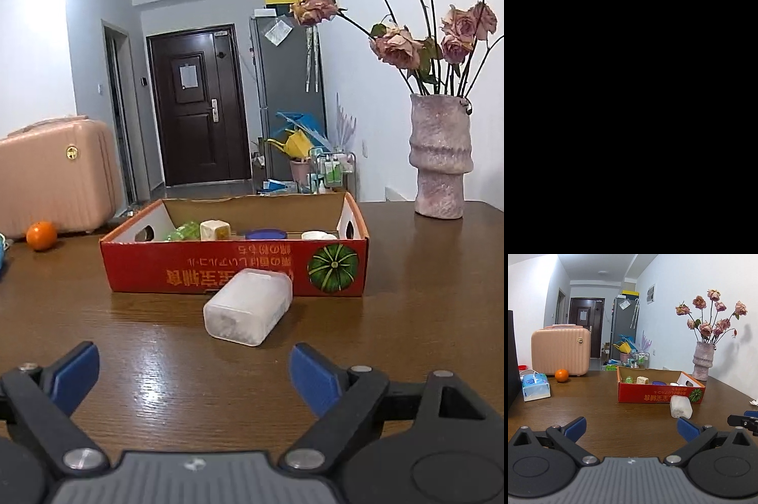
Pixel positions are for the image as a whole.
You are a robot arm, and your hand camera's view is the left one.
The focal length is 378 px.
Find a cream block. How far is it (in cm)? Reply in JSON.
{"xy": [214, 229], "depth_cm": 56.8}
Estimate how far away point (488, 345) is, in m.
0.275
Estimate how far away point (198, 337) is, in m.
0.372
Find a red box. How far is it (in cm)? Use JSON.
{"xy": [195, 274], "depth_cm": 44.6}
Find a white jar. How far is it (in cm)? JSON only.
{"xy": [248, 307], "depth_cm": 34.7}
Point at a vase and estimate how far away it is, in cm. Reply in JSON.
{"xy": [440, 163], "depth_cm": 56.8}
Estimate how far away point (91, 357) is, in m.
0.120
